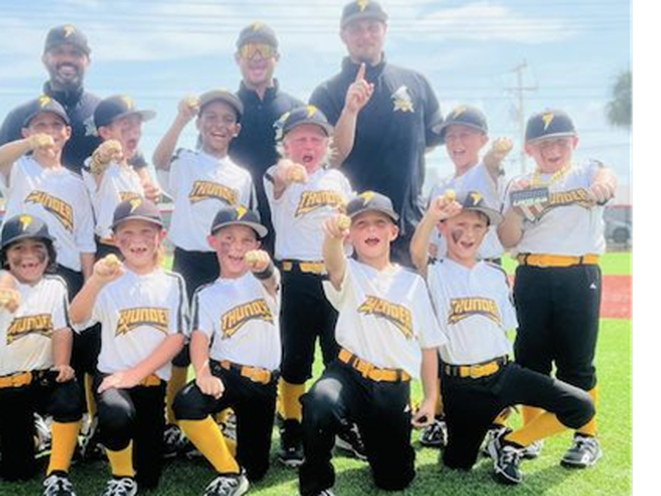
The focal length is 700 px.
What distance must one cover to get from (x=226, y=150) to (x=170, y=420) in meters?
1.88

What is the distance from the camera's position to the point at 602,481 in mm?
4263

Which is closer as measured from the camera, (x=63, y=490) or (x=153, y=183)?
(x=63, y=490)

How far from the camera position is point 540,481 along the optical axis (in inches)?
167

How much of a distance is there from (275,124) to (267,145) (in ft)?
0.55

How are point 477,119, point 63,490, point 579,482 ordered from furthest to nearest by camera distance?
point 477,119, point 579,482, point 63,490

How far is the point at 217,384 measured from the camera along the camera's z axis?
147 inches

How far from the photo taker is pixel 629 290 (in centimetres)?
1665

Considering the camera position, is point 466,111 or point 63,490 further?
point 466,111

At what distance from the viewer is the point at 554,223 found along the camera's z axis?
183 inches

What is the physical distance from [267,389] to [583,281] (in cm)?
207

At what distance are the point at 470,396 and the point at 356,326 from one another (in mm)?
842

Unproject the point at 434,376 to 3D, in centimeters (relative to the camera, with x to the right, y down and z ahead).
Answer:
(56, 71, 400)

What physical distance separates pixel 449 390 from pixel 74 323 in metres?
2.28

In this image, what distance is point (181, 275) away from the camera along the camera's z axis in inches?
184

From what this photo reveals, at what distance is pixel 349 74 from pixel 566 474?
3.02 metres

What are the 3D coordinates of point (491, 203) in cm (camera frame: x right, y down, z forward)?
(107, -30, 498)

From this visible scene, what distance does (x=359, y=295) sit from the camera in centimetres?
398

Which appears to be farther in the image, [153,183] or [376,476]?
[153,183]

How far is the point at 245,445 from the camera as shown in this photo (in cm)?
402

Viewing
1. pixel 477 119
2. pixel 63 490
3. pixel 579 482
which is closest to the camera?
pixel 63 490

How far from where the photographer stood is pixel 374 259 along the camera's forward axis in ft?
13.5

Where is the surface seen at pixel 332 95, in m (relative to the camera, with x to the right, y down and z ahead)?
(0.01, -1.11, 5.22)
